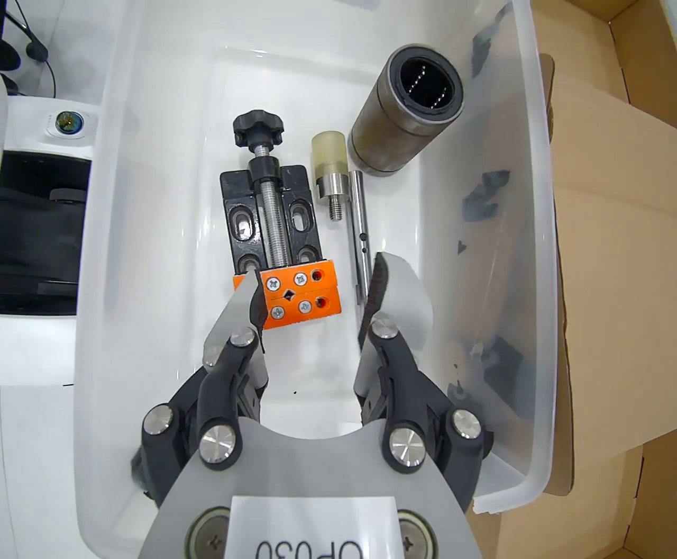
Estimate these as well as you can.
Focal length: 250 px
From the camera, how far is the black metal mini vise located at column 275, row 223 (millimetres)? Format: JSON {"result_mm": 156}
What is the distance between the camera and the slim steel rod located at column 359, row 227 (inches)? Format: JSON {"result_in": 7.5}
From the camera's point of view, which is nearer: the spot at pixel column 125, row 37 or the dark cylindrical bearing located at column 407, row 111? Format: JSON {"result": "spot at pixel column 125, row 37"}
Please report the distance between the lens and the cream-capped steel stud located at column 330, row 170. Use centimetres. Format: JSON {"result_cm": 17.9}
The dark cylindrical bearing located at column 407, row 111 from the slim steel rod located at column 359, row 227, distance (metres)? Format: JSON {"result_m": 0.081}
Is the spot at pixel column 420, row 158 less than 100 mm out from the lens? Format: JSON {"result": false}
